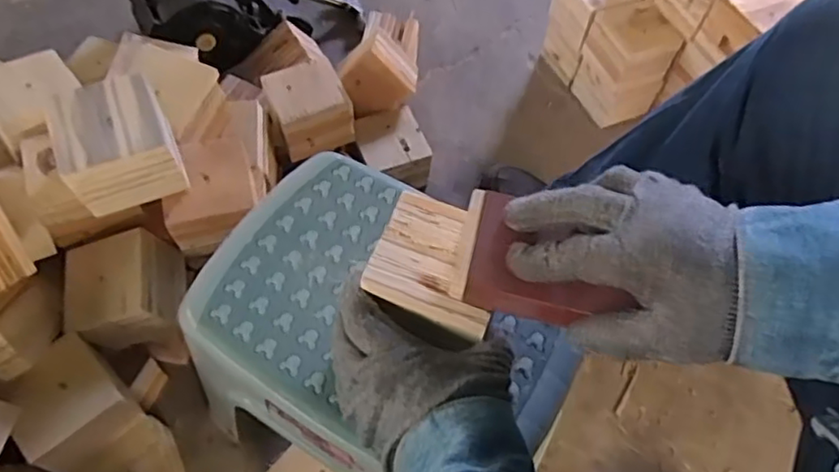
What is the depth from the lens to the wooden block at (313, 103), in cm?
84.1
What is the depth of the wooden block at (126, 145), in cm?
61.2
